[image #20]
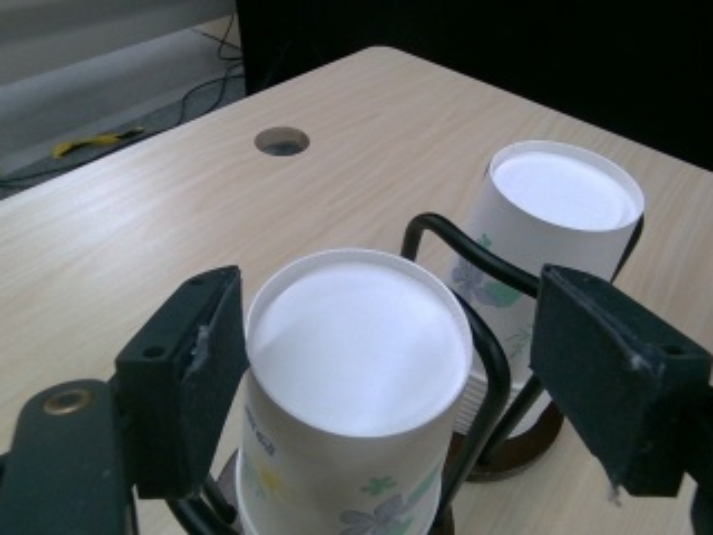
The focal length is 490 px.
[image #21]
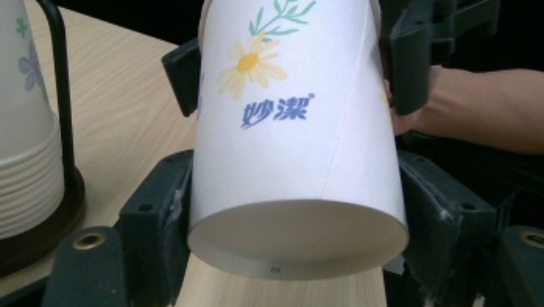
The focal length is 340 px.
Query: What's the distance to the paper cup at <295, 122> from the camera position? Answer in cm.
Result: About 7.2 centimetres.
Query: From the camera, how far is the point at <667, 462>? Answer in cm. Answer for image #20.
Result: About 7.0 centimetres.
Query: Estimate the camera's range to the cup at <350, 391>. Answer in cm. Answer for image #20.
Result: About 8.6 centimetres.
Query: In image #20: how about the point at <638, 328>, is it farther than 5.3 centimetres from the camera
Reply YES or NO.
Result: YES.
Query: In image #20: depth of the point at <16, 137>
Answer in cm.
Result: About 142.2 centimetres.
